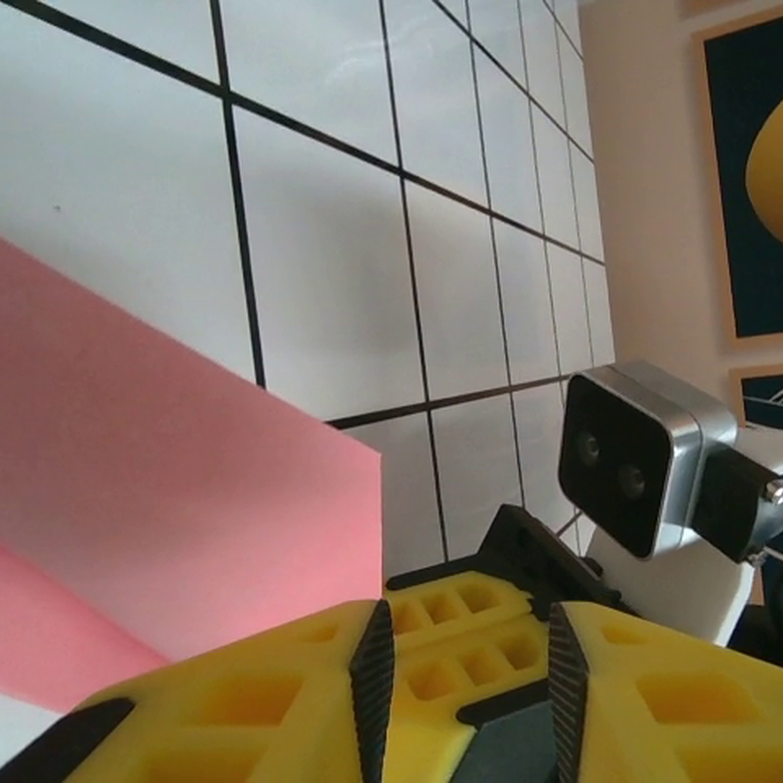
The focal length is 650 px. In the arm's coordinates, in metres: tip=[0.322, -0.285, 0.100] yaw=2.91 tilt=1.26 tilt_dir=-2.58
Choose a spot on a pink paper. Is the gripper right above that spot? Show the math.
Pink paper: pixel (25, 640)
Spot straight below the gripper: (101, 615)
Offset right in the image ≈ -0.010 m
Offset up in the image ≈ -0.004 m
Image right, in the arm's axes = (cos(yaw), sin(yaw)) = (cos(2.91), sin(2.91)) = (-0.973, 0.230)
Image up, in the arm's axes = (-sin(yaw), cos(yaw)) = (-0.230, -0.973)
Move = offset right × image right + offset up × image up = -0.010 × (-0.973, 0.230) + (-0.004) × (-0.230, -0.973) = (0.011, 0.002) m
Target = tip + move = (0.322, -0.285) + (0.011, 0.002) = (0.333, -0.283) m
Length of the move = √(0.011² + 0.002²) = 0.011 m
Lined up (within 0.02 m)? 0.011 < 0.02, so yes
